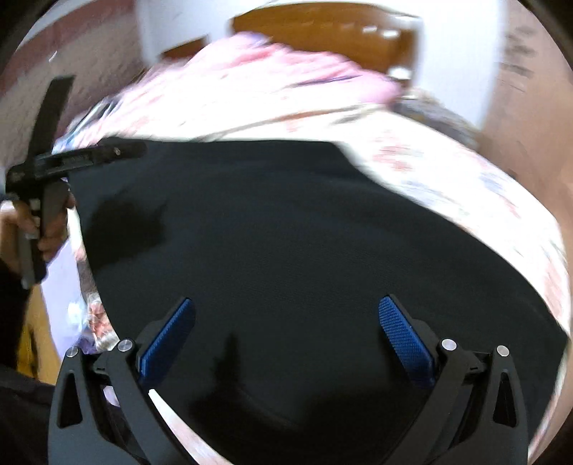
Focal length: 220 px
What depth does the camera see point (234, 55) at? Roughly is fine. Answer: 1018 mm.
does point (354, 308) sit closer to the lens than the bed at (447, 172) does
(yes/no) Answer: yes
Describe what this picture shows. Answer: A large piece of black fabric is spread over a bed with floral bedding and a wooden headboard, with gripper fingers with blue pads at the bottom and another black gripper device held by a hand at the left.
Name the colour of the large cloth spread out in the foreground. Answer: The large cloth is black.
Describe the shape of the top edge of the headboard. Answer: The top edge of the headboard is gently curved, like a low arch.
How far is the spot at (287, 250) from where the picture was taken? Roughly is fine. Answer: The spot at (287, 250) sits about 170 mm away.
